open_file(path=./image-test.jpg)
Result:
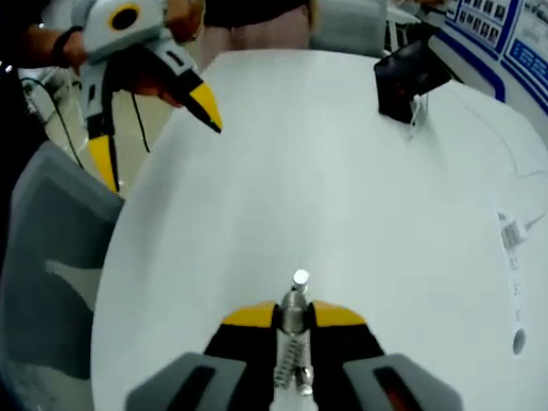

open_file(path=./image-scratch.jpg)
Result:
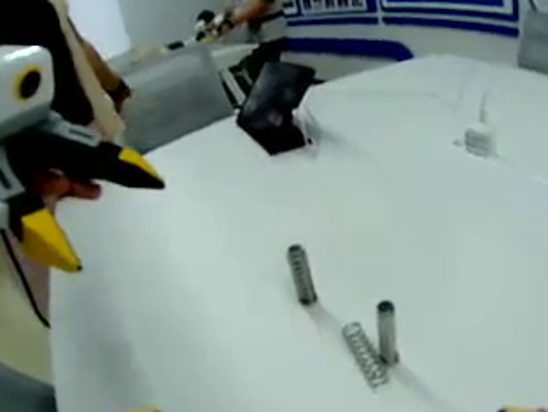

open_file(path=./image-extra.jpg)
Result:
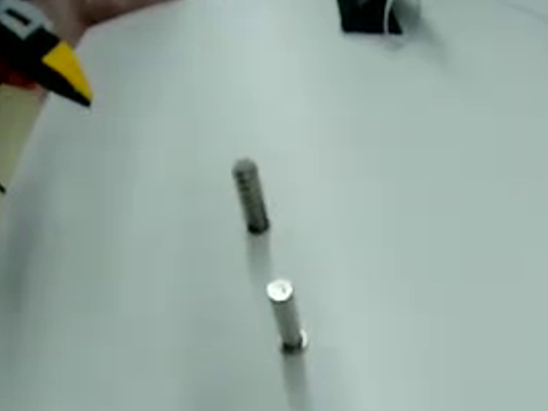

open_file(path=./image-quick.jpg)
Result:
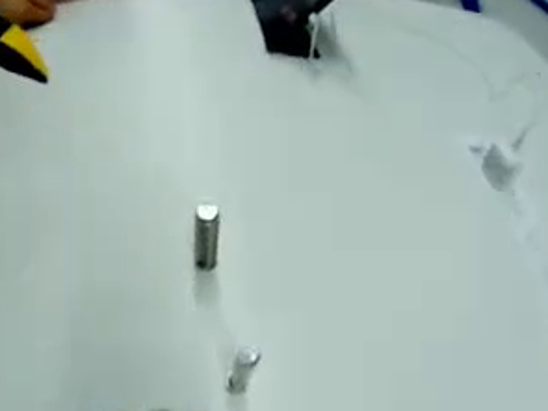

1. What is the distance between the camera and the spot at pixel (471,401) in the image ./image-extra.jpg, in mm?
193 mm.
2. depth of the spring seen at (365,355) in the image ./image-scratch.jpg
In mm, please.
243 mm.
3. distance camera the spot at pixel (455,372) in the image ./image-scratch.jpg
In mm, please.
211 mm.
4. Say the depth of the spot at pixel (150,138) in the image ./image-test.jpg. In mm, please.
1503 mm.
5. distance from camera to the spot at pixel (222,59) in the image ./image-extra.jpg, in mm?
478 mm.
